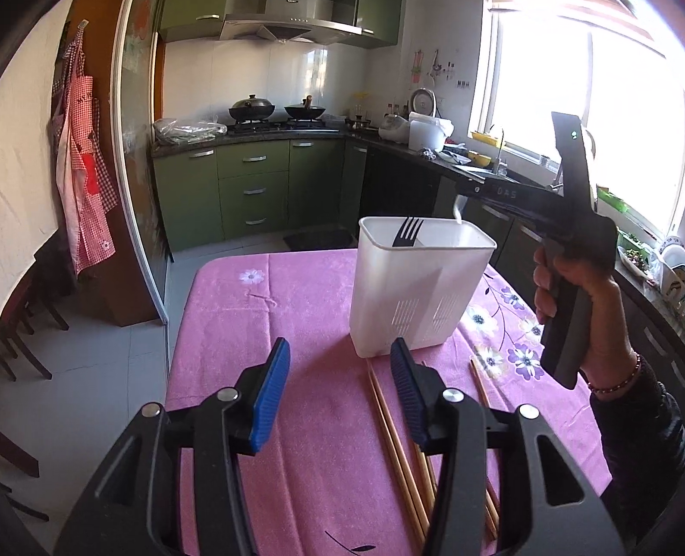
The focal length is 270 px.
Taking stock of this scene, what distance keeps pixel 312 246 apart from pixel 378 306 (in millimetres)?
1651

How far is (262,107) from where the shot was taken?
4.707ft

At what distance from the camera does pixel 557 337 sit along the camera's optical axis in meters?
0.161

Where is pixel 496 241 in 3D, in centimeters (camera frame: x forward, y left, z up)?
(89.9, -59.8, 14.2)

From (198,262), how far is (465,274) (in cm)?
175.6

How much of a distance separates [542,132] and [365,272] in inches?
64.61

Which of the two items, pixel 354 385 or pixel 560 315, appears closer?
pixel 560 315

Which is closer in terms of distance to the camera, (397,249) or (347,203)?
(397,249)

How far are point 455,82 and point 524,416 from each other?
1.970 meters

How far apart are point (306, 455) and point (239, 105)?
6.083 feet

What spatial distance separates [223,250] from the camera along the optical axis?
1745 millimetres

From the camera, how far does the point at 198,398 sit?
23.9cm

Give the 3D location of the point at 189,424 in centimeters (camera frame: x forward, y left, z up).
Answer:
(6.7, 5.1, -4.8)

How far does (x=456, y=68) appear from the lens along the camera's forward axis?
1246mm

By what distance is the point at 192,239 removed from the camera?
5.197ft

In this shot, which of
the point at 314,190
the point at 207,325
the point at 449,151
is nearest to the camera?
the point at 207,325

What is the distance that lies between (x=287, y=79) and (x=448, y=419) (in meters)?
2.324

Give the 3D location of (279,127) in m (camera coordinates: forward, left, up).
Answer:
(1.578, 0.431, 1.037)

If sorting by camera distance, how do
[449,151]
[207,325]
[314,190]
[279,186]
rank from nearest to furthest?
[207,325] → [449,151] → [279,186] → [314,190]

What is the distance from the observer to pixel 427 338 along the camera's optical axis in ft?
1.043

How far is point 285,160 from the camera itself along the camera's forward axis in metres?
1.577

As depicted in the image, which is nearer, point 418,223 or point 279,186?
point 418,223

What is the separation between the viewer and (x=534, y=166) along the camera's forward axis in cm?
107.9
